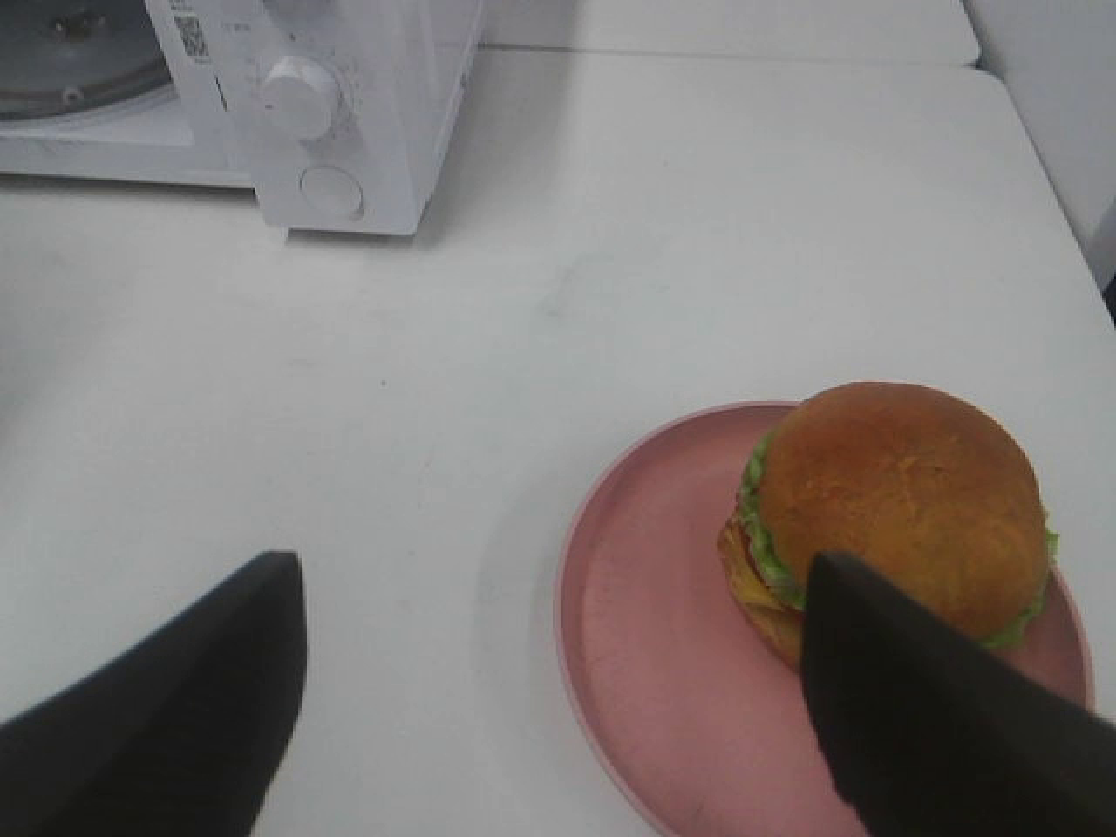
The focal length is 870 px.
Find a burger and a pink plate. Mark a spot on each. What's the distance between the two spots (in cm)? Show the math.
Burger: pixel (890, 497), depth ≈ 28.4 cm
Pink plate: pixel (646, 628), depth ≈ 36.7 cm
Gap across the image ≈ 9.7 cm
Depth gap = 36.7 - 28.4 = 8.3 cm
Straight-line distance = √(gap across the image² + depth gap²) = √(9.7² + 8.3²) = 12.8 cm
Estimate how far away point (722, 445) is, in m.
0.417
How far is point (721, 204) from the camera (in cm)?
56.4
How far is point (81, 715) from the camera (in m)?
0.076
